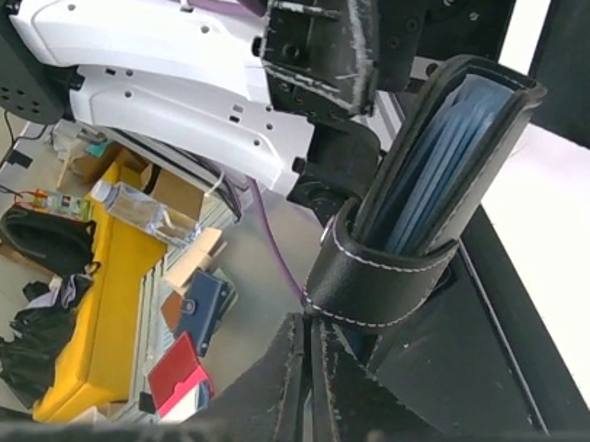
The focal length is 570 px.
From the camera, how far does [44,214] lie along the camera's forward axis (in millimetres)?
2779

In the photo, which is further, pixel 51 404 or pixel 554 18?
pixel 51 404

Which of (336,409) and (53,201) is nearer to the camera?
(336,409)

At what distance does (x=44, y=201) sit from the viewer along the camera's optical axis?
9.899 feet

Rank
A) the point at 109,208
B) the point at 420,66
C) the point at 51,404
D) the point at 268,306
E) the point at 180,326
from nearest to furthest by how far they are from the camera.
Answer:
the point at 420,66
the point at 268,306
the point at 180,326
the point at 109,208
the point at 51,404

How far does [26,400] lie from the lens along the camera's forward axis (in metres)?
2.45

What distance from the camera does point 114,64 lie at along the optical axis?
16.07 inches

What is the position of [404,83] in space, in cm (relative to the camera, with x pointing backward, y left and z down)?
(-23.4, -4.5, -5.6)

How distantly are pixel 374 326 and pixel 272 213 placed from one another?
67.7cm

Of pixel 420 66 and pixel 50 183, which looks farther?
pixel 50 183

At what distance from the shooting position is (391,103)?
2.200ft

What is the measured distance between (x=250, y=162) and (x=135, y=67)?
121mm

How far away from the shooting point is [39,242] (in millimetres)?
2679

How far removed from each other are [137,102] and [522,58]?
0.37 m

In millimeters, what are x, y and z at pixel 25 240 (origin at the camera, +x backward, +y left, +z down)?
(-2642, 1240, 93)

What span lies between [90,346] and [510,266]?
2.22m

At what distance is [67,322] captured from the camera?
2.52 metres

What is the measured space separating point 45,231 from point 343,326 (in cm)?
284.4

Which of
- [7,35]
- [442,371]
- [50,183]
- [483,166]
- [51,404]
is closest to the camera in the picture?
[483,166]

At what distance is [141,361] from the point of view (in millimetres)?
897

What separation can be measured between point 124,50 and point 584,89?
303 mm

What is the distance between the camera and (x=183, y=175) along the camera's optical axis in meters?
0.86

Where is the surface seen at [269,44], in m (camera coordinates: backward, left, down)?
(-0.215, 0.009, -0.065)
